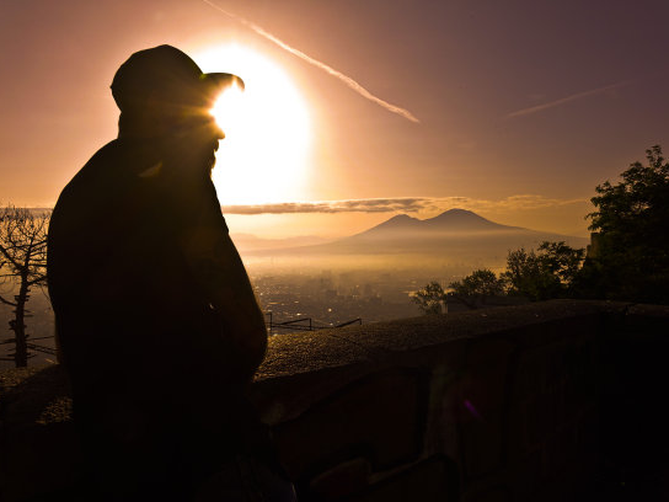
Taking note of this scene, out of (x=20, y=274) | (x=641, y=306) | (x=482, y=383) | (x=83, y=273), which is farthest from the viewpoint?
(x=20, y=274)

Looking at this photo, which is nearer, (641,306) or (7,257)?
(641,306)

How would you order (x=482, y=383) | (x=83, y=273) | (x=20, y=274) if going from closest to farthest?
(x=83, y=273) → (x=482, y=383) → (x=20, y=274)

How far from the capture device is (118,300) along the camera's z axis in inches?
37.5

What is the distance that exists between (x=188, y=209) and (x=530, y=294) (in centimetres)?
3550

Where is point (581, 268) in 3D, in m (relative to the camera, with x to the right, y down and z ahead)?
(17.24, 1.26, 26.91)

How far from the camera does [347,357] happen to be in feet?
5.50

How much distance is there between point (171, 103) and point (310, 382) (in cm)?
107

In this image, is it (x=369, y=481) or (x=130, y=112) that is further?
(x=369, y=481)

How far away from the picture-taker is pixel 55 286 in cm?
98

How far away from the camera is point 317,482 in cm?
154

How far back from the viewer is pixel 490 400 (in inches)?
84.2

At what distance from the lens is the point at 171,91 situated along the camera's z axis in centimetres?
113

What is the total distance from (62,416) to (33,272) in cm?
2707

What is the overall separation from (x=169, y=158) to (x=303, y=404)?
1003mm

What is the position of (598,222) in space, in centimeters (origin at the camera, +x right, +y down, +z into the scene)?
(1900, -207, 2769)

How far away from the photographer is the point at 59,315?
0.99 metres

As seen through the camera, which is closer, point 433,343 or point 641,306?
point 433,343

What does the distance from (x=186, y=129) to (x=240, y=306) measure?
1.73 feet

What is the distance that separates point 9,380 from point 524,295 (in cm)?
4369

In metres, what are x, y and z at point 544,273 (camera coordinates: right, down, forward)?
(15.48, 1.69, 28.46)

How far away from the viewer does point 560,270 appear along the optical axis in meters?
27.5

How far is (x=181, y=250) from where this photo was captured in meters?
1.01
